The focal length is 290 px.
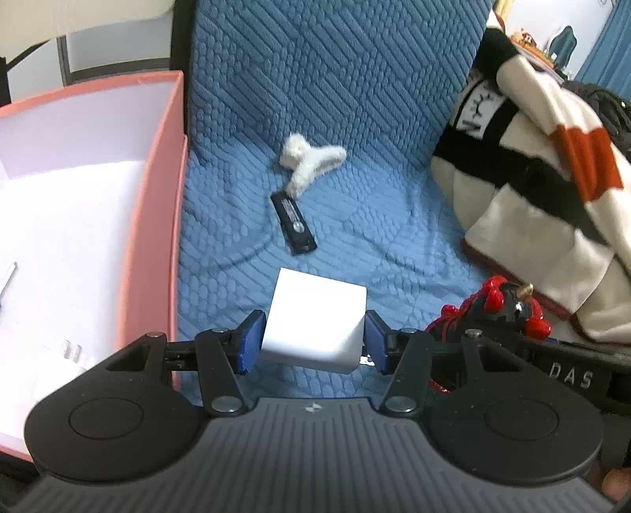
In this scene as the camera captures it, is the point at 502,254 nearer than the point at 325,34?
No

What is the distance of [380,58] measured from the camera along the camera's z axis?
0.983 feet

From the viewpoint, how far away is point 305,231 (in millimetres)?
299

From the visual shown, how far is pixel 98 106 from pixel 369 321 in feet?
1.145

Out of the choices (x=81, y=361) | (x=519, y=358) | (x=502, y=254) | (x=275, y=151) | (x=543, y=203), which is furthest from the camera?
(x=275, y=151)

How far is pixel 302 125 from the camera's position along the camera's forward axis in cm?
35.3

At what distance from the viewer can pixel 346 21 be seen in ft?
0.846

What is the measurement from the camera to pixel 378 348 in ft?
0.372

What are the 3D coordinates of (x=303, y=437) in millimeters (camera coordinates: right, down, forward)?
(-2, 38, 51)

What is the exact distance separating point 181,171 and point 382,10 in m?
0.290

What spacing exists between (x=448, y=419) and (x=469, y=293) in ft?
0.968

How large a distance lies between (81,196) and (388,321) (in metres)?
0.367

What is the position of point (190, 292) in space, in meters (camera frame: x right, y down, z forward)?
(-0.107, 0.037, 0.236)

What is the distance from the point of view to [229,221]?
0.296 meters

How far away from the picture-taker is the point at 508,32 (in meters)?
1.383

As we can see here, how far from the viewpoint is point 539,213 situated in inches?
10.32

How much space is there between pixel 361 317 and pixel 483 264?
0.863ft

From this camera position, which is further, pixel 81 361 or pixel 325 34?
pixel 325 34

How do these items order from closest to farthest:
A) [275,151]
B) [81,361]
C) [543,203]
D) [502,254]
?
[81,361] → [543,203] → [502,254] → [275,151]

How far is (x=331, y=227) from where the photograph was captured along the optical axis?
322mm

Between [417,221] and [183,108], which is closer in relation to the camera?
[183,108]

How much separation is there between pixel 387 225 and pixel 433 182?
0.149 metres

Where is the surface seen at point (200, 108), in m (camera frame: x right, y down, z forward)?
(-0.131, -0.160, 0.294)
